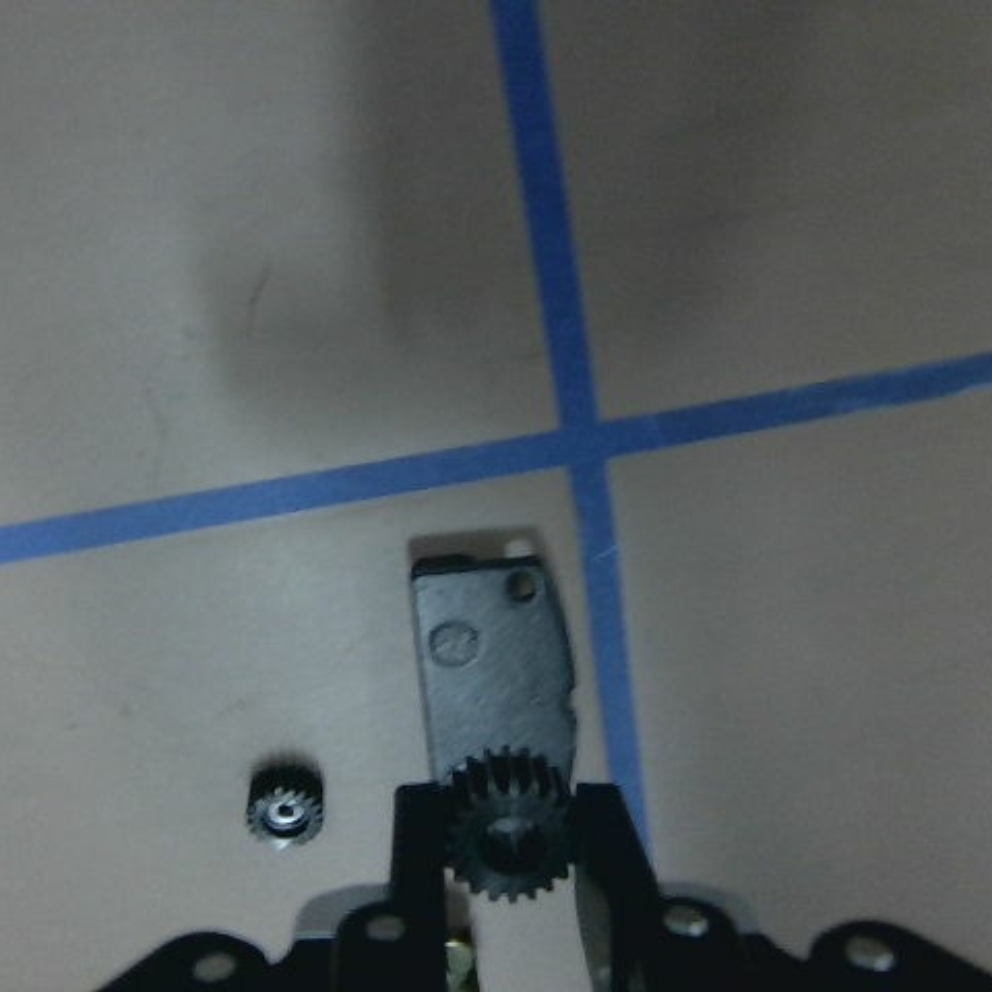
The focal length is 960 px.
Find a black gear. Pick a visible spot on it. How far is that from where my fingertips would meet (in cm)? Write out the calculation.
Where the fingertips would meet: pixel (507, 843), depth ≈ 16.0 cm
Black gear: pixel (507, 848), depth ≈ 15.6 cm
Forward = object depth − fingertip depth = 15.6 − 16.0 = -0.4 cm
Right of the fingertips ≈ 0.0 cm
Down from the fingertips ≈ -0.1 cm
Total distance = √(forward² + right² + down²) = √((-0.4)² + 0.0² + (-0.1)²) = 0.4 cm
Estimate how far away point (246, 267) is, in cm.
21.8
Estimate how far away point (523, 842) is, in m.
0.155
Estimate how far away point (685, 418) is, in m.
0.241
